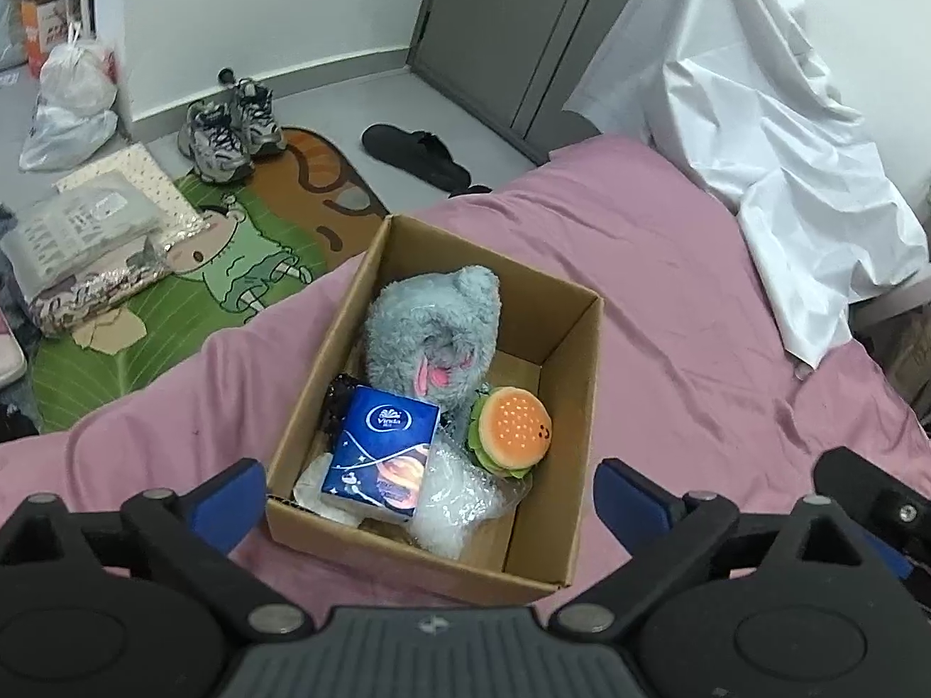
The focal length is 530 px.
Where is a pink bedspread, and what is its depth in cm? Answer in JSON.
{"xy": [703, 401], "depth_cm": 42.6}
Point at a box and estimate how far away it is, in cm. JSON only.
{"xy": [517, 557], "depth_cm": 29.2}
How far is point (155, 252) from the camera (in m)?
0.870
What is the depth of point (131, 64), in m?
0.910
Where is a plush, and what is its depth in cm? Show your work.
Pixel: (431, 327)
Edge pixels: (368, 315), (491, 360)
Apparent size = √((491 - 368)² + (360 - 315)²) = 131 px
Actual size ≈ 7.8 cm
Distance from the camera = focal length · actual size / apparent size = 530 · 7.8 / 131 = 31.6 cm
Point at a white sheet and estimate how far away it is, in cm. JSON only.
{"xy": [707, 67], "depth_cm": 61.3}
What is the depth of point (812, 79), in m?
0.636
